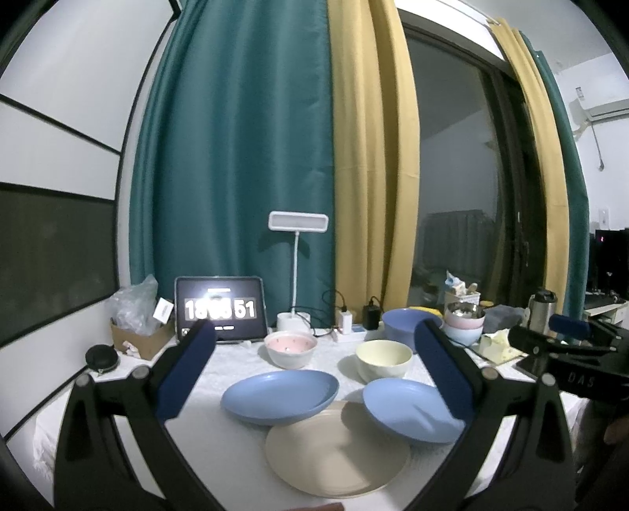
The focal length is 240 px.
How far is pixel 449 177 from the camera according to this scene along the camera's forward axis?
1045 millimetres

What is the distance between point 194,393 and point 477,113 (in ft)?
5.934

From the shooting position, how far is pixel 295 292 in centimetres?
65.3

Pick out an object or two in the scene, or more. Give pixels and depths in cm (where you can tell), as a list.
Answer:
- blue plate (281, 395): 38.5 cm
- cardboard box (135, 338): 39.6 cm
- beige plate (334, 452): 24.7 cm
- pink-lined bowl (290, 348)
- cream bowl (383, 360): 48.7 cm

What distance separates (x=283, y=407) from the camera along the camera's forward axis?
0.350 m

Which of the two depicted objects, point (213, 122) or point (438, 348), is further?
point (213, 122)

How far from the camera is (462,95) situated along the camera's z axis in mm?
1022

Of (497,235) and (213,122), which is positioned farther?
(497,235)

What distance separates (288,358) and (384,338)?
0.323 m

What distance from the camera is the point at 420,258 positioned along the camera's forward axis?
39.36 inches

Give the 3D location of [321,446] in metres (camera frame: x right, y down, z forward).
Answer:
(0.012, 0.270, 0.259)

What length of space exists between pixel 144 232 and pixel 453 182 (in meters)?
1.334

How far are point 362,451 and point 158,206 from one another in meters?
0.733

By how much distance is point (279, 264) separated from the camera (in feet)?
2.165

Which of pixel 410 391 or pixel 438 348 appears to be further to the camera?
pixel 410 391

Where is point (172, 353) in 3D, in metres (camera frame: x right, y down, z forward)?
(-0.054, 0.039, 0.076)

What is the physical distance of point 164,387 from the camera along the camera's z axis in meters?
0.061

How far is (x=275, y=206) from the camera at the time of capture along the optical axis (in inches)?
25.06
